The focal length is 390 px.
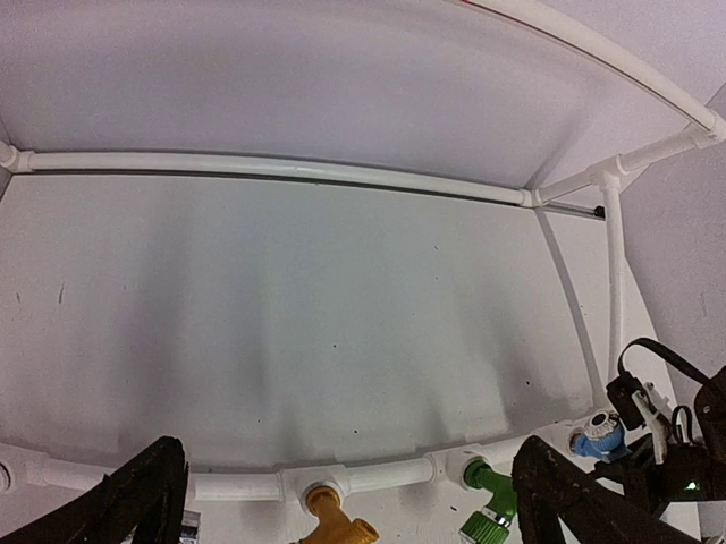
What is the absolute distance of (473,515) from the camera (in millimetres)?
263

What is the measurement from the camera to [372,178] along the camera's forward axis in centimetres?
56.5

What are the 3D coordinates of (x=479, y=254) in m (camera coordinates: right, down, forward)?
(0.186, -0.016, 0.550)

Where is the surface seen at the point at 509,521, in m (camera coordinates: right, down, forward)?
(0.128, 0.209, 0.250)

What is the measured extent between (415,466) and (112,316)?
358 mm

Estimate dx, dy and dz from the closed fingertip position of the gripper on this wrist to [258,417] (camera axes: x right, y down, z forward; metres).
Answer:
(-0.095, 0.101, 0.266)

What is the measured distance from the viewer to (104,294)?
14.88 inches

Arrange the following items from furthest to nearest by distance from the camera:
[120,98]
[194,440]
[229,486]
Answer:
[120,98] > [194,440] > [229,486]

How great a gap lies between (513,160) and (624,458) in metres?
0.488

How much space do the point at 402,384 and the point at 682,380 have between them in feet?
1.908

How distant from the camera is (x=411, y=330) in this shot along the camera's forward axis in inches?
17.96

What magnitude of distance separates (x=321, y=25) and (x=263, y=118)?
0.505 feet

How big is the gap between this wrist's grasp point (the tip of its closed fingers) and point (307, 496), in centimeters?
23.5

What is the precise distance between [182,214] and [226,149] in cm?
12.7

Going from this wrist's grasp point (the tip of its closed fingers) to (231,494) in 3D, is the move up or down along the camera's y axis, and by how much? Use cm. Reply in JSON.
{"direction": "down", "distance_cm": 15.5}

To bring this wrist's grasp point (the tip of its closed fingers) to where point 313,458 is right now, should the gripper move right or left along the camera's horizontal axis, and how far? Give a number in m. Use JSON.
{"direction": "left", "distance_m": 0.039}

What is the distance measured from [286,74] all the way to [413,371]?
15.26 inches

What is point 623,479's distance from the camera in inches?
10.44

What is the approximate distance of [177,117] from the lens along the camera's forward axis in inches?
18.17

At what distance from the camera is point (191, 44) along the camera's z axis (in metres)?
0.375

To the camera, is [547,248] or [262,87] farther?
[547,248]

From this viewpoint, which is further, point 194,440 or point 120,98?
point 120,98

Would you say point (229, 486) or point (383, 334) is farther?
point (383, 334)

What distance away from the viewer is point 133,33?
1.126ft

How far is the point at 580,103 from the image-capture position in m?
0.494

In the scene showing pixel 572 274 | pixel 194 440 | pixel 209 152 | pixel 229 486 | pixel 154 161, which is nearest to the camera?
pixel 229 486

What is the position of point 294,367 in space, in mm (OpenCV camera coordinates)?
(-62, 109, 397)
